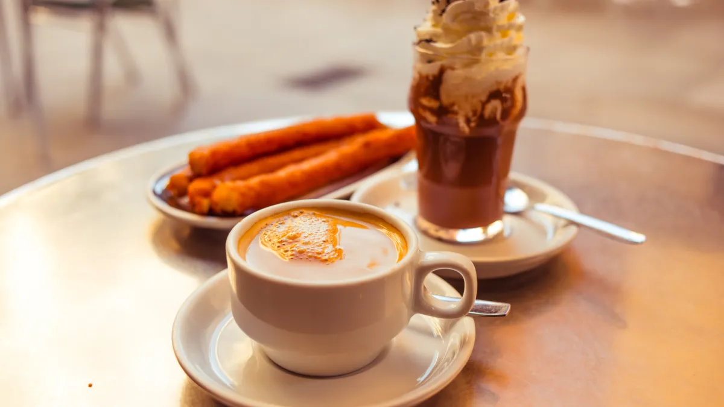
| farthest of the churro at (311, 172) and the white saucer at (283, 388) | The churro |
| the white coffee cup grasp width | 8.3 centimetres |
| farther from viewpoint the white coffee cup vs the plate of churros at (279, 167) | The plate of churros |
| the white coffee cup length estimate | 11.7 centimetres |
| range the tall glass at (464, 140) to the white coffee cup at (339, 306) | 18.5 centimetres |
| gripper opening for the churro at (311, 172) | 2.0 centimetres |
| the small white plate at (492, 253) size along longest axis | 14.0 centimetres |
